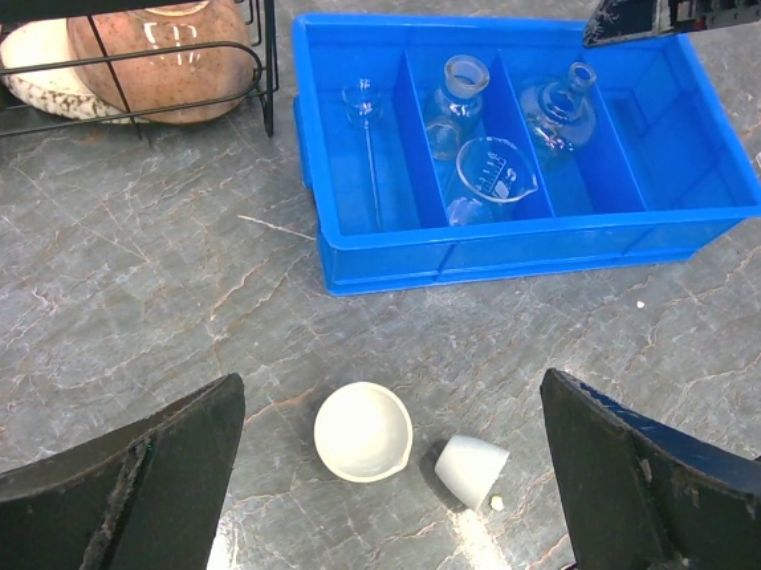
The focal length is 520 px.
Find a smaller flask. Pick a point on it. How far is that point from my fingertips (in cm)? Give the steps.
Where the fingertips would meet: pixel (392, 385), depth ≈ 14.9 cm
Smaller flask: pixel (454, 106), depth ≈ 40.4 cm
Forward = object depth - fingertip depth = 40.4 - 14.9 = 25.5 cm
Right of the fingertips ≈ 4.5 cm
Down from the fingertips ≈ -18.6 cm
Straight-line distance = sqrt(forward^2 + right^2 + down^2) = sqrt(25.5^2 + 4.5^2 + (-18.6)^2) = 31.9 cm
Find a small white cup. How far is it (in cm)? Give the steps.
Position in the image: (468, 467)
Edges: (453, 493), (483, 441)
Apparent size = sqrt((483 - 453)^2 + (493 - 441)^2) = 60 px
True size ≈ 3.8 cm
Distance from the camera = focal length * true size / apparent size = 520 * 3.8 / 60 = 32.9 cm
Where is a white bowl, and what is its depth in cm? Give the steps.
Position in the image: (362, 423)
Edges: (351, 385), (375, 480)
Apparent size = sqrt((375 - 351)^2 + (480 - 385)^2) = 98 px
True size ≈ 6.4 cm
Distance from the camera = focal length * true size / apparent size = 520 * 6.4 / 98 = 34.0 cm
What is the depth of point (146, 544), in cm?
9.3
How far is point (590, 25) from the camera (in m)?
0.356
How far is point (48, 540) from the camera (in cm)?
6.7
